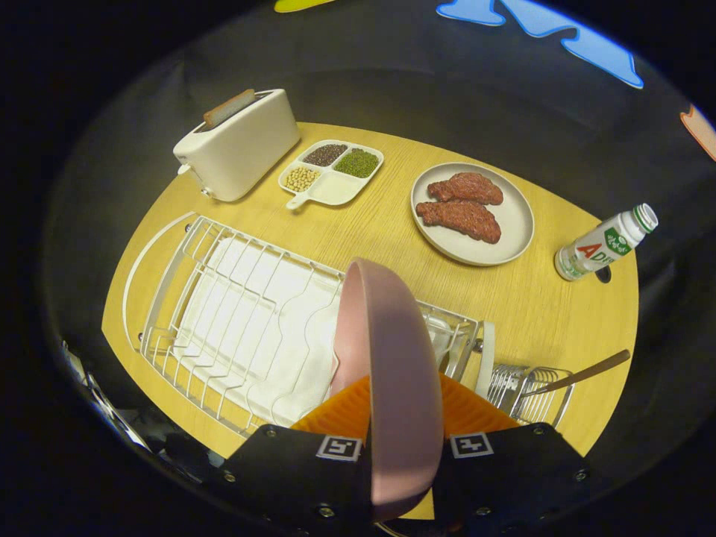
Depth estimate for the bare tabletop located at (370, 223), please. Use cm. That's 36.1 cm.
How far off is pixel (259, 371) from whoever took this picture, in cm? Roughly 28.1 cm from the viewpoint.
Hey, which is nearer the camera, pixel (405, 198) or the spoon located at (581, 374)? It's the spoon located at (581, 374).
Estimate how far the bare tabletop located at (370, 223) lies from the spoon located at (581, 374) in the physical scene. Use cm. It's about 35.2 cm.
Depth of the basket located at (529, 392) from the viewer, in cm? Maybe 18.6 cm.
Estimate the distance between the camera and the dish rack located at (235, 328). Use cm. Close to 30.8 cm.
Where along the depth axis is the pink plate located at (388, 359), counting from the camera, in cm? About 8.4 cm.
